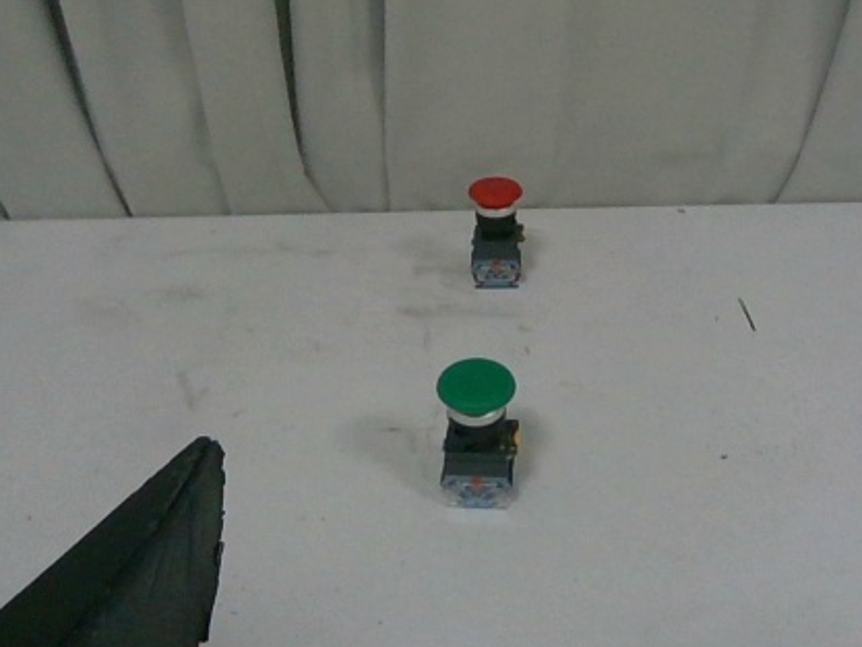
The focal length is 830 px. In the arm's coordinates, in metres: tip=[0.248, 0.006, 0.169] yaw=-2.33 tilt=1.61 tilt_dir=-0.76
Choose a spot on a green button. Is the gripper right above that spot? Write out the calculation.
Green button: pixel (476, 385)
Going straight down, the gripper lands: below the picture
Offset right in the picture ~ -0.008 m
Offset up in the picture ~ 0.244 m
Picture right, in the arm's axes = (cos(yaw), sin(yaw)) = (cos(-2.33), sin(-2.33)) = (-0.688, -0.725)
Picture up, in the arm's axes = (-sin(yaw), cos(yaw)) = (0.725, -0.688)
Move = offset right * picture right + offset up * picture up = -0.008 * (-0.688, -0.725) + 0.244 * (0.725, -0.688) = (0.182, -0.162) m
New position = tip + move = (0.248, 0.006) + (0.182, -0.162) = (0.430, -0.156) m
Distance to move = sqrt(0.182**2 + (-0.162)**2) = 0.244 m
Lined up (within 0.02 m)? 0.244 >= 0.02, so no
